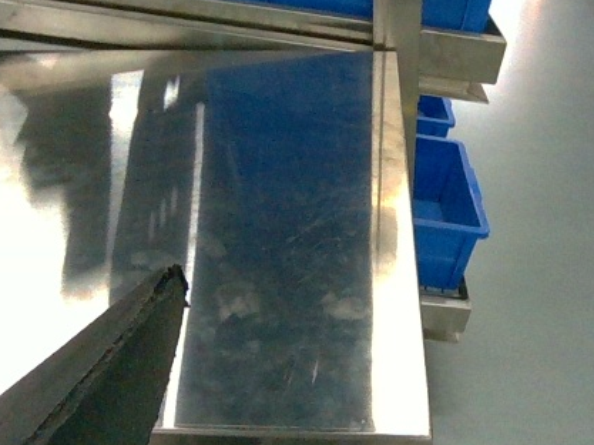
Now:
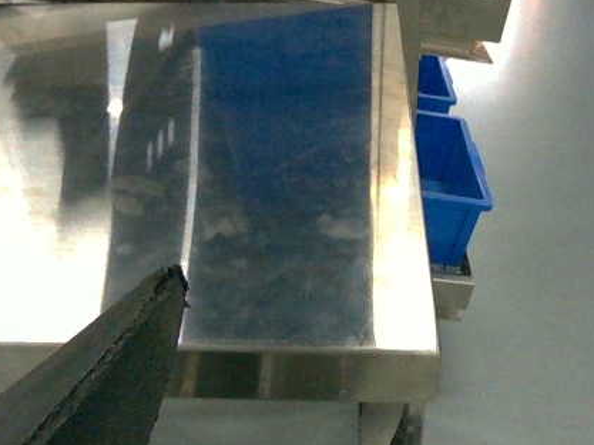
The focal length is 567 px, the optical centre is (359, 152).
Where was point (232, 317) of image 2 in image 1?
[247, 402]
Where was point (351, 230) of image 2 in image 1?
[352, 310]
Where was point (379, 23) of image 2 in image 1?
[379, 75]
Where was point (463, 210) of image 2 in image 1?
[461, 237]
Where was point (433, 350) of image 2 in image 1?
[426, 435]
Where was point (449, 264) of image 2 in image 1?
[447, 288]
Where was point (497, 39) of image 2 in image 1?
[493, 81]
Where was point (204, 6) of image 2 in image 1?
[211, 54]
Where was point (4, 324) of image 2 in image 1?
hidden
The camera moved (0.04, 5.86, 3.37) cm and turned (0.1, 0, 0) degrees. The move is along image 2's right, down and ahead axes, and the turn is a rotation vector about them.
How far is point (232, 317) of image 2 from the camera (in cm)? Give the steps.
Same point in image 1: (247, 402)
Lens distortion: small
Corrected for the turn = (247, 402) rotated by (-0.1, 0, 0) degrees = (247, 403)
Parallax in y = 403 - 317 = 86 px
Pixels from centre = 403 - 152 = 251 px
Depth = (focal length * move down - pixels from centre * move ahead) / parallax = (567 * 5.86 - 251 * 3.37) / 86 = (3322.62 - 845.87) / 86 = 2476.75 / 86 = 28.8 cm
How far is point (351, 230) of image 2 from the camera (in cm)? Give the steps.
Same point in image 1: (352, 310)
Lens distortion: small
Corrected for the turn = (352, 310) rotated by (-0.1, 0, 0) degrees = (352, 311)
Parallax in y = 311 - 230 = 81 px
Pixels from centre = 311 - 152 = 159 px
Depth = (focal length * move down - pixels from centre * move ahead) / parallax = (567 * 5.86 - 159 * 3.37) / 81 = (3322.62 - 535.83) / 81 = 2786.79 / 81 = 34.4 cm
